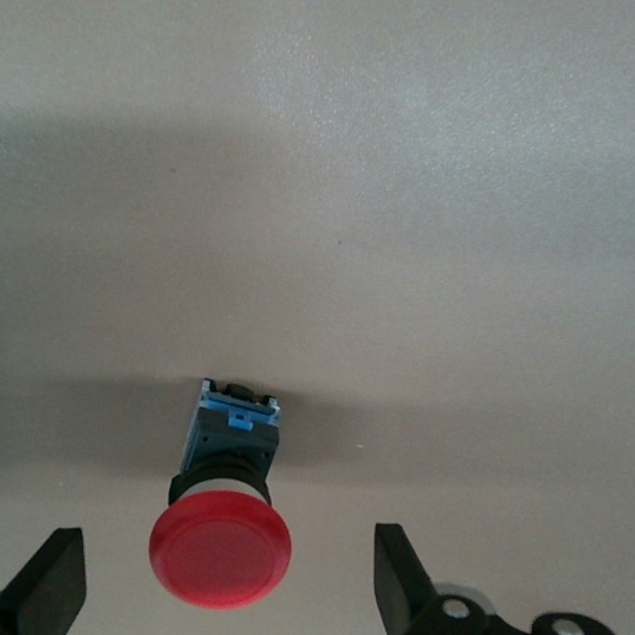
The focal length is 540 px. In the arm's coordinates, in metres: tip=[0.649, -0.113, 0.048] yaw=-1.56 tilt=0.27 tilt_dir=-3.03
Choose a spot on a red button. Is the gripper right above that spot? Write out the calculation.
Red button: at (221, 553)
Where the gripper would land: (231, 541)
Gap right in the image ≈ -0.002 m
Gap up in the image ≈ 0.013 m (measured parallel to the ground, though from here the point appears below the landing spot)
Image right, in the arm's axes = (cos(yaw), sin(yaw)) = (cos(-1.56), sin(-1.56)) = (0.011, -1.000)
Image up, in the arm's axes = (-sin(yaw), cos(yaw)) = (1.000, 0.011)
Move = gap right × image right + gap up × image up = -0.002 × (0.011, -1.000) + 0.013 × (1.000, 0.011) = (0.013, 0.002) m
New position = tip + move = (0.649, -0.113) + (0.013, 0.002) = (0.662, -0.111) m
Distance to move = √(0.013² + 0.002²) = 0.013 m
Lined up (within 0.02 m)? 0.013 < 0.02, so yes
